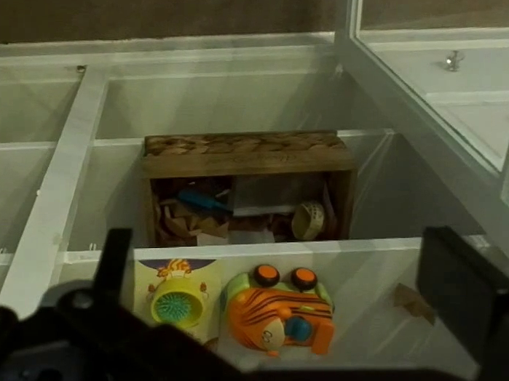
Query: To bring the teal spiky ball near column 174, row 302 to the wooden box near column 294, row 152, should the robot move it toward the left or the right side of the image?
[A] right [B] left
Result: A
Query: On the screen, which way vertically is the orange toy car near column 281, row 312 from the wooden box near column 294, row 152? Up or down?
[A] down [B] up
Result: A
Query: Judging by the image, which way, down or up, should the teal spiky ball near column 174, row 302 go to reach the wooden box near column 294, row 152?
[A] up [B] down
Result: A
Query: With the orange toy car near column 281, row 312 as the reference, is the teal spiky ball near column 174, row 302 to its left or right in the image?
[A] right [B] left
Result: B
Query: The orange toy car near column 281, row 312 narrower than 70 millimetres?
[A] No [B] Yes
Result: A
